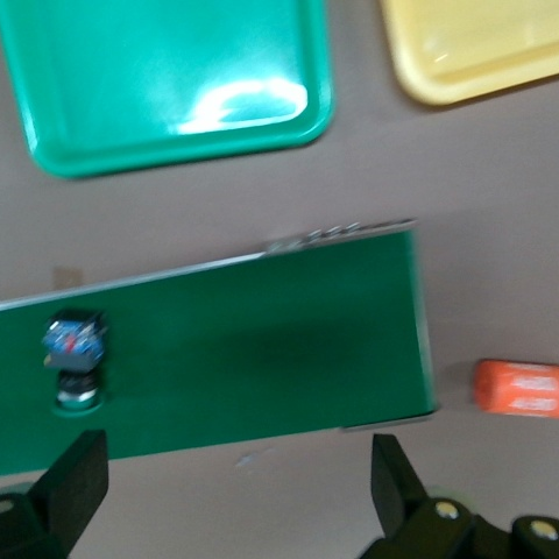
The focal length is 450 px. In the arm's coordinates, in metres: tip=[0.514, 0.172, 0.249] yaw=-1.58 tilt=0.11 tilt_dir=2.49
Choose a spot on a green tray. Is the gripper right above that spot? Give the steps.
Green tray: pixel (126, 84)
Spot straight below the gripper: (273, 309)
Offset right in the image ≈ -0.126 m
Offset up in the image ≈ 0.178 m
Image right, in the arm's axes = (cos(yaw), sin(yaw)) = (cos(-1.58), sin(-1.58)) = (-0.009, -1.000)
Image up, in the arm's axes = (-sin(yaw), cos(yaw)) = (1.000, -0.009)
Move = offset right × image right + offset up × image up = -0.126 × (-0.009, -1.000) + 0.178 × (1.000, -0.009) = (0.179, 0.124) m
Target = tip + move = (0.514, 0.172) + (0.179, 0.124) = (0.693, 0.296) m
Length of the move = √(0.179² + 0.124²) = 0.218 m
Lined up (within 0.02 m)? 0.218 ≥ 0.02, so no
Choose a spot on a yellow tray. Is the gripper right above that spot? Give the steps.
Yellow tray: pixel (458, 49)
Spot straight below the gripper: (273, 309)
Offset right in the image ≈ 0.146 m
Offset up in the image ≈ 0.197 m
Image right, in the arm's axes = (cos(yaw), sin(yaw)) = (cos(-1.58), sin(-1.58)) = (-0.009, -1.000)
Image up, in the arm's axes = (-sin(yaw), cos(yaw)) = (1.000, -0.009)
Move = offset right × image right + offset up × image up = 0.146 × (-0.009, -1.000) + 0.197 × (1.000, -0.009) = (0.196, -0.148) m
Target = tip + move = (0.514, 0.172) + (0.196, -0.148) = (0.710, 0.024) m
Length of the move = √(0.196² + (-0.148)²) = 0.246 m
Lined up (within 0.02 m)? 0.246 ≥ 0.02, so no
